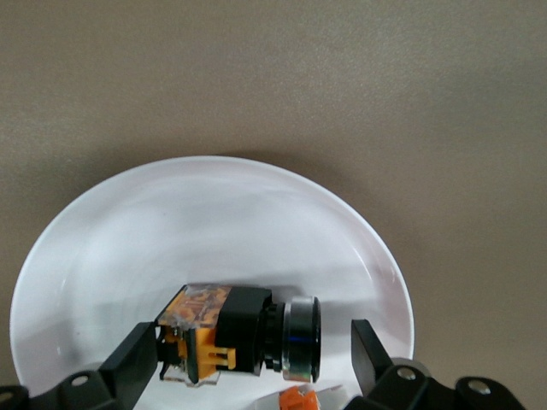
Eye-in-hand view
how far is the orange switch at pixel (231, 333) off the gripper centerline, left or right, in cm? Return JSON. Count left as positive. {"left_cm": 0.7}
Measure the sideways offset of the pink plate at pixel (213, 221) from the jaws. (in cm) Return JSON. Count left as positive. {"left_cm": 1.8}
